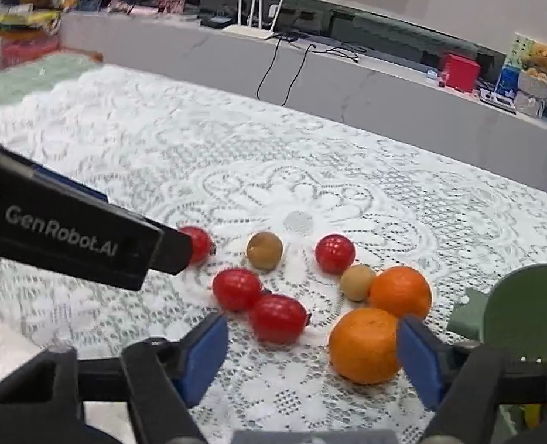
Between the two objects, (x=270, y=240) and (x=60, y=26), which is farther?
(x=60, y=26)

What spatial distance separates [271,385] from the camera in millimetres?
241

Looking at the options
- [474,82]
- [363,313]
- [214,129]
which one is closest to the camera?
[363,313]

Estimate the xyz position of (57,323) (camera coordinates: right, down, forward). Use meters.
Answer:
(-0.137, 0.064, 0.248)

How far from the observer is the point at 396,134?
1601 millimetres

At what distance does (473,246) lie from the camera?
0.398m

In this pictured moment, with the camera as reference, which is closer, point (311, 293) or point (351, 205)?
point (311, 293)

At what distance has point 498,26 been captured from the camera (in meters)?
1.490

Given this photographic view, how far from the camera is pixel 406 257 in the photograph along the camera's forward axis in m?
0.367

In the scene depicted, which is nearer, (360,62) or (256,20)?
(360,62)

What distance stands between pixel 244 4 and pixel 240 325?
1795 millimetres

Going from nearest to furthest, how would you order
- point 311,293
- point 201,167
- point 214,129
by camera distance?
point 311,293, point 201,167, point 214,129

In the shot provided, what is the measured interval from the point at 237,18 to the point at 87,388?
1.951 metres

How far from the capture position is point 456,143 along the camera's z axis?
60.29 inches

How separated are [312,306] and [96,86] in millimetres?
514

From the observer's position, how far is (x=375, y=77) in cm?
153.0

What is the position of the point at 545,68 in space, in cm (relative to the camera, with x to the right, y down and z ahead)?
(107.5, -61.9, 143.4)

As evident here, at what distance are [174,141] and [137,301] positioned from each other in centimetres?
25.7

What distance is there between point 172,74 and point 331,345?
176.6cm

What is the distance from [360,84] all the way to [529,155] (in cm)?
70.2

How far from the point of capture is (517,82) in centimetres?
150.5

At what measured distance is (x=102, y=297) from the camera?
0.900ft

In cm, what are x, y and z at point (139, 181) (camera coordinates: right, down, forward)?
(-12.8, -3.8, 40.3)
